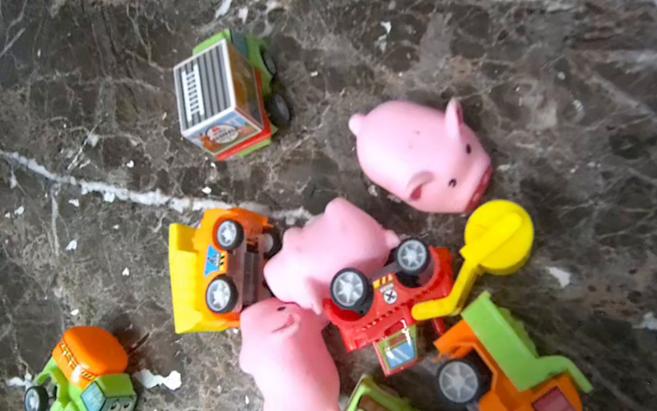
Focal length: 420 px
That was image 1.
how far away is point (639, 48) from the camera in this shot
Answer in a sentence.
Point (639, 48) appears at a camera distance of 0.141 m.
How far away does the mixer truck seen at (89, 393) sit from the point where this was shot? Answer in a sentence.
The mixer truck seen at (89, 393) has a depth from the camera of 0.181 m.
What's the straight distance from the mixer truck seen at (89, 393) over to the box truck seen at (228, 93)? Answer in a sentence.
distance from the mixer truck seen at (89, 393) to the box truck seen at (228, 93) is roughly 0.136 m
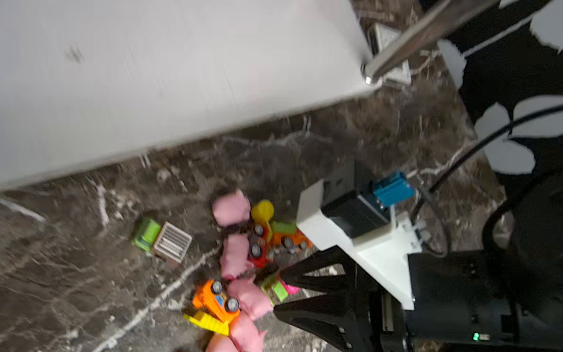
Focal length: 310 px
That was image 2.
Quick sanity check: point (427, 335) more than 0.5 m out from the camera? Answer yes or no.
No
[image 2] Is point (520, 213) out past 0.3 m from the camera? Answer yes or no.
No
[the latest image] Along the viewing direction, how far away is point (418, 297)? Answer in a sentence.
The depth of point (418, 297) is 0.223 m.
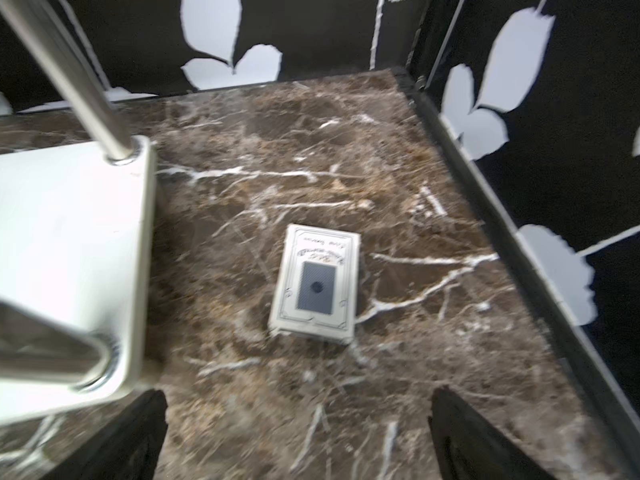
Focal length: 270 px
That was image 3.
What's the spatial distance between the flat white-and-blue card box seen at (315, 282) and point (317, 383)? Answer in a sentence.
The real-world distance between the flat white-and-blue card box seen at (315, 282) and point (317, 383) is approximately 0.071 m.
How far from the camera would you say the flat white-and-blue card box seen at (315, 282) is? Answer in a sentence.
The distance between the lens and the flat white-and-blue card box seen at (315, 282) is 0.223 m.
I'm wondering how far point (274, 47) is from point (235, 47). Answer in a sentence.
Taking depth into account, point (235, 47) and point (274, 47) are 0.056 m apart.
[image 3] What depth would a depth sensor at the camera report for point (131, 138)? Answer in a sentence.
Along the camera's viewing axis, point (131, 138) is 0.214 m out.
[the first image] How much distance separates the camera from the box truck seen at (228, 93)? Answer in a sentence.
In camera coordinates, the box truck seen at (228, 93) has a depth of 0.162 m.
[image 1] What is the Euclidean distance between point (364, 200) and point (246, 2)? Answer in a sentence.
The segment joining point (364, 200) and point (246, 2) has a length of 0.114 m.
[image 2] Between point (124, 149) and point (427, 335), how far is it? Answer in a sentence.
Point (124, 149) lies at a distance from point (427, 335) of about 0.263 m.
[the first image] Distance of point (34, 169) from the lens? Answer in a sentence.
Point (34, 169) lies at roughly 0.266 m from the camera.
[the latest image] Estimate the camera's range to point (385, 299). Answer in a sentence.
In camera coordinates, point (385, 299) has a depth of 0.242 m.
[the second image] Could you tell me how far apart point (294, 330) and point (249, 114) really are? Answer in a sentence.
Point (294, 330) and point (249, 114) sit about 0.236 m from each other.
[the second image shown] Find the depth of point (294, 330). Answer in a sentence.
By my estimate, point (294, 330) is 0.365 m from the camera.
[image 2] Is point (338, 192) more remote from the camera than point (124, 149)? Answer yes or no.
No
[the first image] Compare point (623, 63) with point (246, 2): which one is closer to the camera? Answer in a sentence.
Between point (623, 63) and point (246, 2), the one that comes first in depth is point (623, 63).
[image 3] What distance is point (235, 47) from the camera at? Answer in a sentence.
The estimated depth of point (235, 47) from the camera is 0.374 m.
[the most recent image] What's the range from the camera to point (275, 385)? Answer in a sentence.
By my estimate, point (275, 385) is 0.200 m from the camera.
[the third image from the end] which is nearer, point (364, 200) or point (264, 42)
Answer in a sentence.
In the depth comparison of point (364, 200) and point (264, 42), the closer one is point (364, 200).
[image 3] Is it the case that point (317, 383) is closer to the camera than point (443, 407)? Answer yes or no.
No
